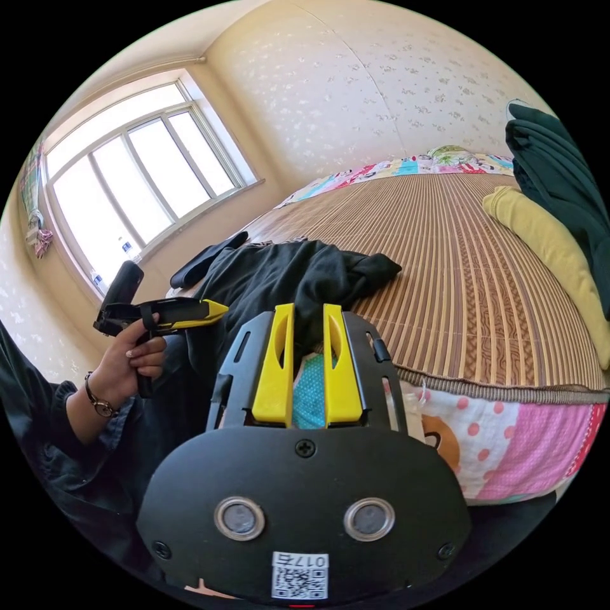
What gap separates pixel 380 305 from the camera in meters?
0.225

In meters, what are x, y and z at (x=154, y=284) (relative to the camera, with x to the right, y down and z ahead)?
(-1.384, -0.246, 1.323)

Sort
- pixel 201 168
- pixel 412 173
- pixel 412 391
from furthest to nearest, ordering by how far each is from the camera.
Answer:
pixel 201 168 > pixel 412 173 > pixel 412 391

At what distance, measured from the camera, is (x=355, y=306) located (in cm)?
24.1

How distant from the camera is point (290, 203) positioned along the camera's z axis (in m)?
1.203

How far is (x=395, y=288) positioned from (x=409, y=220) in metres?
0.251

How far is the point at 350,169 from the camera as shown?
1.516 metres

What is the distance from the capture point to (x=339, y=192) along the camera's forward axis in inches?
32.97

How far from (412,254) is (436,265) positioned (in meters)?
0.053

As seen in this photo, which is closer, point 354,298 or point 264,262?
point 354,298

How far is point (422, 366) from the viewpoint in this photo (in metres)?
0.147

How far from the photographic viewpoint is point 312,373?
0.196 metres

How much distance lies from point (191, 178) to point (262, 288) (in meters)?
2.212

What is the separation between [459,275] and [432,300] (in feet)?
0.225

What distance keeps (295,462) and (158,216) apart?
7.167 feet

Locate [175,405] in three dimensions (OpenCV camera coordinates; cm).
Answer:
(-33.2, 24.4, 35.9)

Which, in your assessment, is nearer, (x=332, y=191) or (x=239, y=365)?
(x=239, y=365)

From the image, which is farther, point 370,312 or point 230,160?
point 230,160

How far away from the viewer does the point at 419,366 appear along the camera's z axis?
0.490 ft

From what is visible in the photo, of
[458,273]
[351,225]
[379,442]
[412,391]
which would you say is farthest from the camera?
[351,225]

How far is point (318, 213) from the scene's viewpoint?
0.672 metres

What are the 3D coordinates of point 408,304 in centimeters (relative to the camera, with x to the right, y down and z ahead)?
(13.7, -0.9, 20.7)

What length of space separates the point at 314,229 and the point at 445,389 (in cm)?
54.4
